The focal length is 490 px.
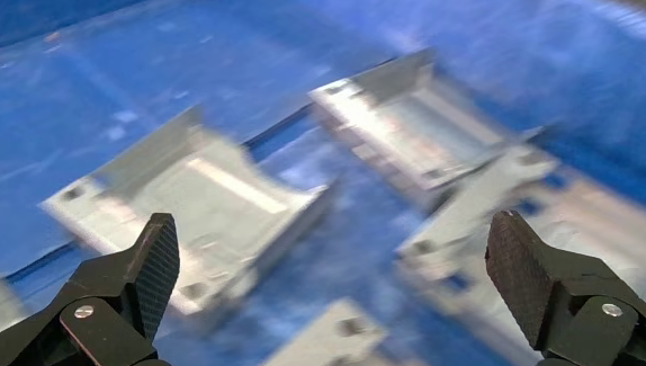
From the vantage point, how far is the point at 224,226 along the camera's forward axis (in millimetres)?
270

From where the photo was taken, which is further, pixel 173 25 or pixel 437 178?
pixel 173 25

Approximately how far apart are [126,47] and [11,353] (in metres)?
0.361

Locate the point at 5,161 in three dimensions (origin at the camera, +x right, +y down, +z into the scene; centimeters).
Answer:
(-20.3, -1.4, 30.3)

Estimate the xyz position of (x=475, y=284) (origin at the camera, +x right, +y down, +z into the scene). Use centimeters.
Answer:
(7.5, 5.0, 24.2)

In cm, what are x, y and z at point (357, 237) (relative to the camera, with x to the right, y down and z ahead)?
(1.8, 3.0, 27.1)

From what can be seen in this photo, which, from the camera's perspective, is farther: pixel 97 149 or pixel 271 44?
pixel 271 44

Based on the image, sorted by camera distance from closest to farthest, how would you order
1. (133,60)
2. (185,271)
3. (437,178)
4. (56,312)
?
(56,312) < (185,271) < (437,178) < (133,60)

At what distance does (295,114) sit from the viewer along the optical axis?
13.82 inches

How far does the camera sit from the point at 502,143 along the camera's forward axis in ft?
1.090

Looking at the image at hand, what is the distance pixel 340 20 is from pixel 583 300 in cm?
37.2

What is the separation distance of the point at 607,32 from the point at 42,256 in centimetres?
34.5

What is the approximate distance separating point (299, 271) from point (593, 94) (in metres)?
0.217

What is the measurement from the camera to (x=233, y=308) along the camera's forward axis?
235mm

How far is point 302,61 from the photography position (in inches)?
15.78

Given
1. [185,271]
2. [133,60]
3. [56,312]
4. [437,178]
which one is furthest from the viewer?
[133,60]

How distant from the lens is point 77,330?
0.096 metres

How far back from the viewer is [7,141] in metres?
0.317

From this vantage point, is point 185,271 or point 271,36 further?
point 271,36

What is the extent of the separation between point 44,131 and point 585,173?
355mm

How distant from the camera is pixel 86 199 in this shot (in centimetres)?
25.0

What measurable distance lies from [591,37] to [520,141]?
0.076 meters

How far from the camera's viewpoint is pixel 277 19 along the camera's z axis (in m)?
0.450
